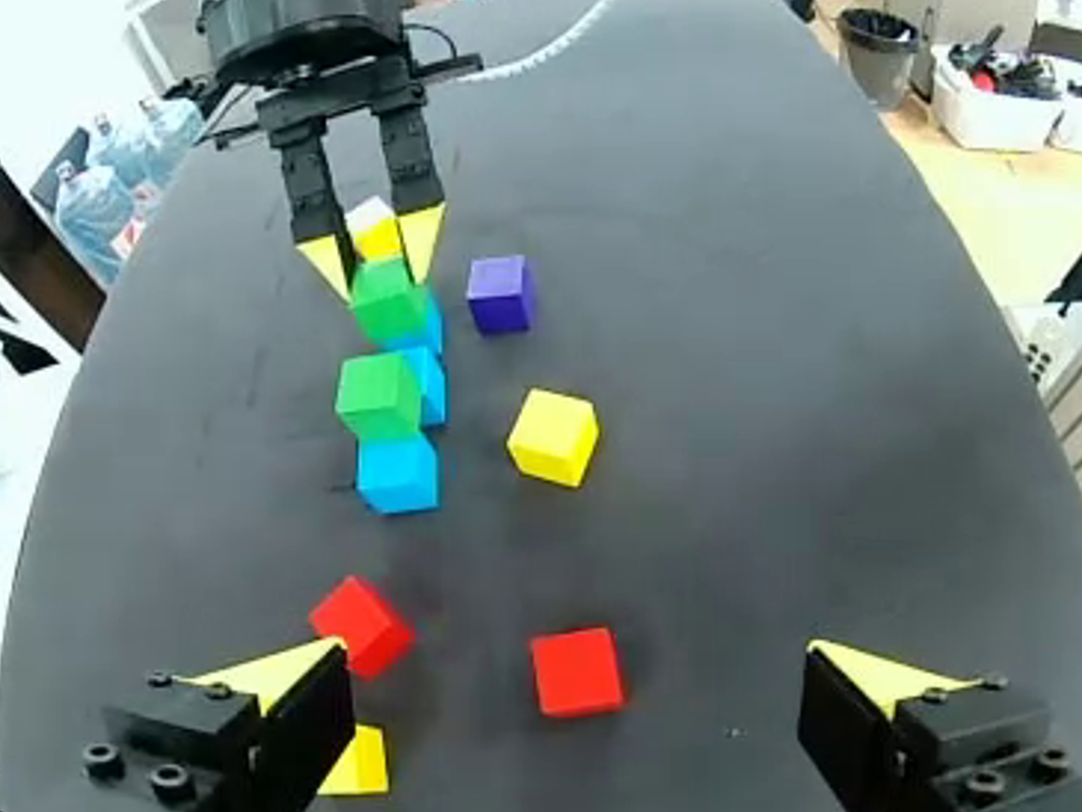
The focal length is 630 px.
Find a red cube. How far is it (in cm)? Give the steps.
Location: (579, 674)
Edges: (535, 680), (618, 668)
Apparent size = √((618 - 535)² + (680 - 668)²) = 84 px
Physical size ≈ 3.2 cm
Depth = focal length × physical size / apparent size = 630 × 3.2 / 84 = 24.0 cm
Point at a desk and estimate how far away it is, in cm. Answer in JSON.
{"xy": [787, 380], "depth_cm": 31.0}
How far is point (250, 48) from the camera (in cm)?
17.3
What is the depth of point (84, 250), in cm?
156.2
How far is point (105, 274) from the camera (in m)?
1.665
